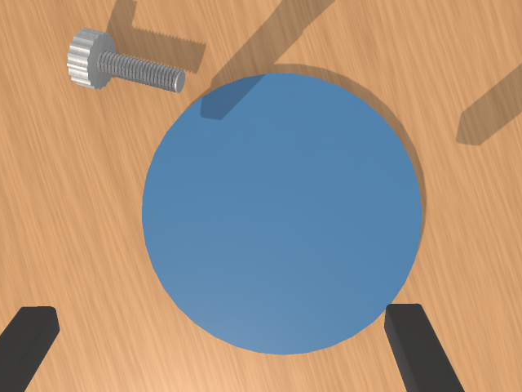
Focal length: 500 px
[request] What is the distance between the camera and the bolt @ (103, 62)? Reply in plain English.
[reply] I'd say 0.165 m.
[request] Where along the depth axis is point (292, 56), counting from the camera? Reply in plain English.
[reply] Maybe 0.168 m.
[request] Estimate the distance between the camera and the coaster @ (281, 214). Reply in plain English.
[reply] Roughly 0.167 m.
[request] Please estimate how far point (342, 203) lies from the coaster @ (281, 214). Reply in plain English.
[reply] I'd say 0.021 m.
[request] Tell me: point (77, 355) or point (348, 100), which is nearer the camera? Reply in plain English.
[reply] That's point (348, 100).
